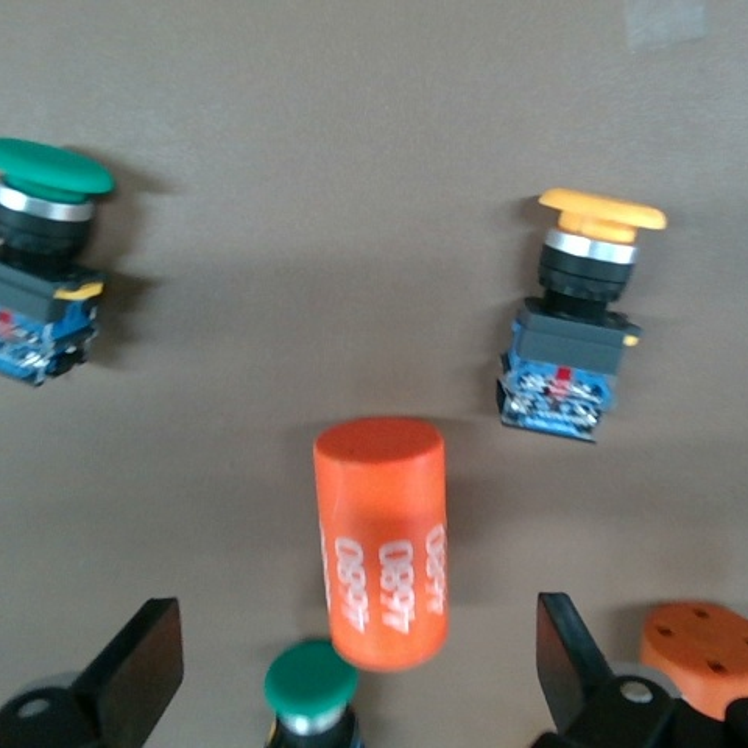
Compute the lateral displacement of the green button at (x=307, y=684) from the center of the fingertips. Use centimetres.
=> left by 2.8 centimetres
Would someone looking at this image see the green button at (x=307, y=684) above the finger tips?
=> no
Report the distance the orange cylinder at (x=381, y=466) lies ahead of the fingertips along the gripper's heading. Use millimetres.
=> ~36 millimetres
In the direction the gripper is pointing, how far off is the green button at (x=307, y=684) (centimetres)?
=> ~7.6 centimetres
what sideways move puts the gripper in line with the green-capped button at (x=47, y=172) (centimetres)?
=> left by 10.3 centimetres
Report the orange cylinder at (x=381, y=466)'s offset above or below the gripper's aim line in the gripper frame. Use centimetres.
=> up by 3.1 centimetres
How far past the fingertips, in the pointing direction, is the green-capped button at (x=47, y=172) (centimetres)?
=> ~3.9 centimetres
